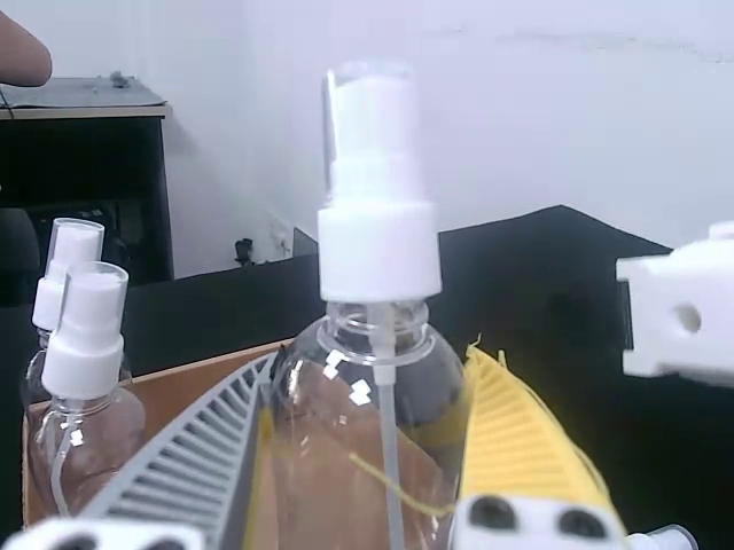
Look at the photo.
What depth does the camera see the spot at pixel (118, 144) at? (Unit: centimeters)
About 162.6 centimetres from the camera.
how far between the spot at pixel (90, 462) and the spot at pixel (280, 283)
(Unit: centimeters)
Close to 33.3 centimetres.
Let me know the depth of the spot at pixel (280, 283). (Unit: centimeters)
Roughly 50.3 centimetres.
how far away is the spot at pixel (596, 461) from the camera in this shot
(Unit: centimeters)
Estimated at 32.7 centimetres.
